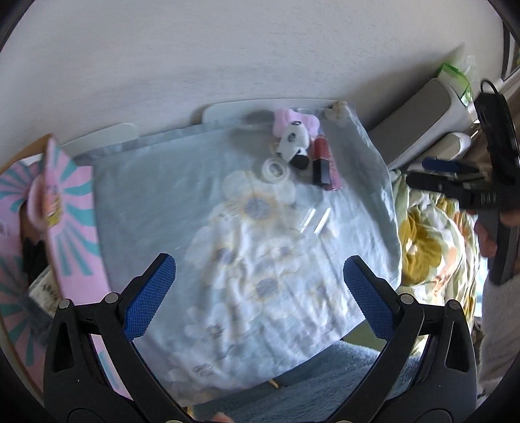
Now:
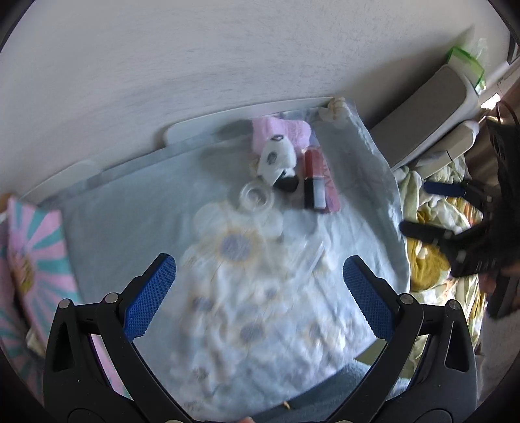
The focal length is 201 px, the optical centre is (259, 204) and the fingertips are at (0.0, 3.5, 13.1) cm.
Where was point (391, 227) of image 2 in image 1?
[383, 209]
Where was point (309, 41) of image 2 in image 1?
[325, 53]
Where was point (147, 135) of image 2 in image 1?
[187, 111]
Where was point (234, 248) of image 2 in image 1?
[255, 208]
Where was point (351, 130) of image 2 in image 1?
[351, 128]
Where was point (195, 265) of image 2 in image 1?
[222, 219]
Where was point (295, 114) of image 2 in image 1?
[306, 111]
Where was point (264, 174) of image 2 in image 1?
[282, 152]
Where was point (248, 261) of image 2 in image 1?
[267, 221]
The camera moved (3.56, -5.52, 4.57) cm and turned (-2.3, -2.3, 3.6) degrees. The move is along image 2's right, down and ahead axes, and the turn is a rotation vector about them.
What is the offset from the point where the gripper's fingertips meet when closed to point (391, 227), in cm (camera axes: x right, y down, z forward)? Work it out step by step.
Same point in image 1: (383, 209)
Lens distortion: too large to triangulate
Estimated depth ≈ 27.5 cm
Right of the camera ≈ 21.6 cm
Down from the camera ≈ 3.7 cm
From the fingertips = (right, down, depth) - fingertips = (21.6, 3.7, 27.5) - (0.0, 3.5, 13.1) = (21.6, 0.2, 14.4) cm
Between the fingers? no
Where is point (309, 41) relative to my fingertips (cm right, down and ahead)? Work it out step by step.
Same point in image 1: (325, 53)
Lens distortion: too large to triangulate
Estimated depth ≈ 16.8 cm
Right of the camera ≈ 5.8 cm
Down from the camera ≈ -18.7 cm
From the fingertips = (right, down, depth) - fingertips = (5.8, -18.7, 16.8) - (0.0, 3.5, 13.1) = (5.8, -22.2, 3.7) cm
Between the fingers? no
